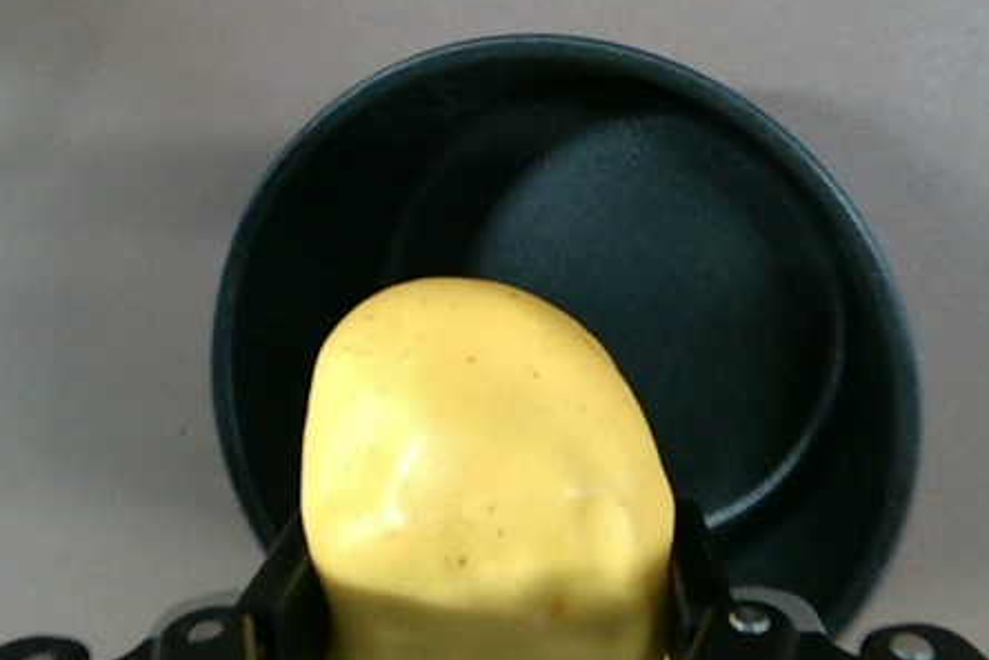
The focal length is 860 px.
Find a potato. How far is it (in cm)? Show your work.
Pixel: (490, 505)
Edges: (303, 516), (672, 516)
Size in the image = 672 - 303 = 369 px
Actual size ≈ 5.8 cm
Depth = focal length * actual size / size in the image = 860 * 5.8 / 369 = 13.5 cm
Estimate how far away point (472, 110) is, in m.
0.27
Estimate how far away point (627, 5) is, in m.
0.27
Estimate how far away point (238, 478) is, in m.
0.22
